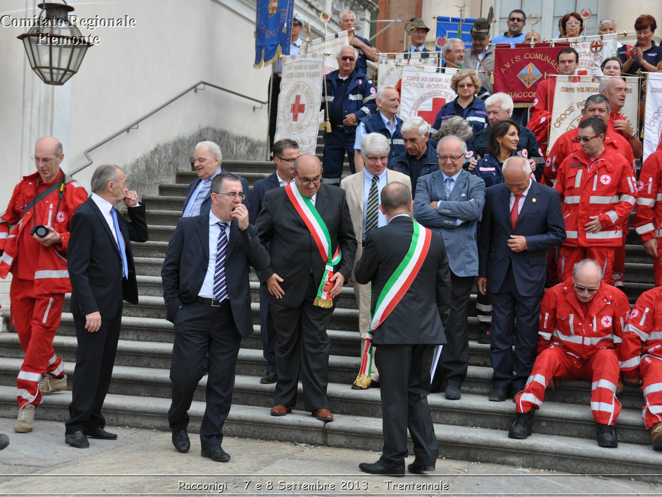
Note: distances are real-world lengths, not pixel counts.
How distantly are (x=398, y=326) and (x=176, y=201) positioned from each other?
229 inches

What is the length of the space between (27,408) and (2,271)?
45.9 inches

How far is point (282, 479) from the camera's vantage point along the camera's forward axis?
4.98 metres

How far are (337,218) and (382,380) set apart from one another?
160 cm

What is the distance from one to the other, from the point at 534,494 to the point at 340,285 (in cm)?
210

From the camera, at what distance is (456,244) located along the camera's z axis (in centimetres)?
650

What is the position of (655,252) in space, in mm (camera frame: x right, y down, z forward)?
(2627, 30, 6511)

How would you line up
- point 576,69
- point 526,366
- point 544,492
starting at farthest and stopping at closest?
point 576,69 > point 526,366 > point 544,492

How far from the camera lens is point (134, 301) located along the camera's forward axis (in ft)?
20.3

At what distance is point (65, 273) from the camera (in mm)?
6420

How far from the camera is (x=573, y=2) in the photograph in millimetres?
17366

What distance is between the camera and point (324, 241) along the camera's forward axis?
6.25 m

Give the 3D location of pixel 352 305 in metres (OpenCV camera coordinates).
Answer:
(0.21, 0.55, 7.80)

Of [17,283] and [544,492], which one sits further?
[17,283]

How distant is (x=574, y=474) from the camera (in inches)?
217

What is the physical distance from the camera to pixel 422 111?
9.86 meters

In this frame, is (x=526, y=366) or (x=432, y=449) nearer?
(x=432, y=449)

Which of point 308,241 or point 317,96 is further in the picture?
point 317,96

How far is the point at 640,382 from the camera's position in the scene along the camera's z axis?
600 centimetres

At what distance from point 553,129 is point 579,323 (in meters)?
3.19

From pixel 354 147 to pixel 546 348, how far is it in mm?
3077

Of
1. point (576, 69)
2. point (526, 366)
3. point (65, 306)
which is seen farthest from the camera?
point (576, 69)

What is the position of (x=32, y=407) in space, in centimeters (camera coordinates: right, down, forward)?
(-236, 125, 622)
